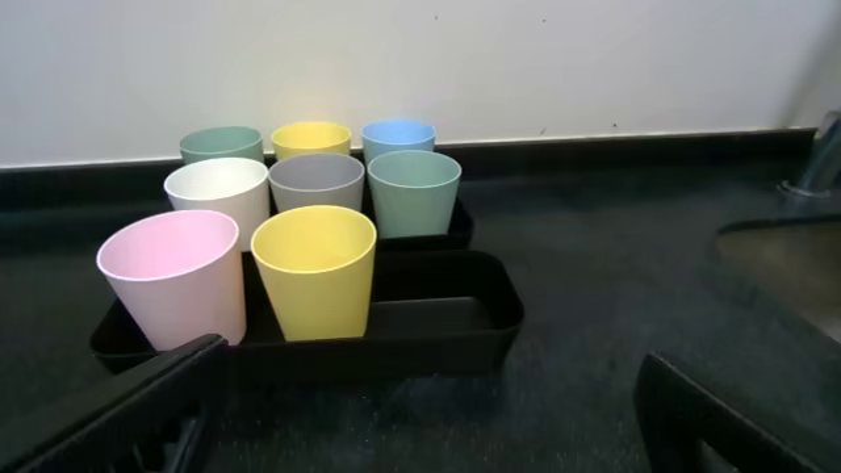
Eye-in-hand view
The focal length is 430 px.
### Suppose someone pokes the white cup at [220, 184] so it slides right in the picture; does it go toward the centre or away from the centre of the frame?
Toward the centre.

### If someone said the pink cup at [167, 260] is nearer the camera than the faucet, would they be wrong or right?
Right.

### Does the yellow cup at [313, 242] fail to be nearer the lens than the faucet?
No.

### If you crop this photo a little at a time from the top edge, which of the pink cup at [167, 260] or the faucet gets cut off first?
The faucet.

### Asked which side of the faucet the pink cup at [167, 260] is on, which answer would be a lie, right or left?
Right.

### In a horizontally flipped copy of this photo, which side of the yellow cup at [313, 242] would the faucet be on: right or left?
Left.

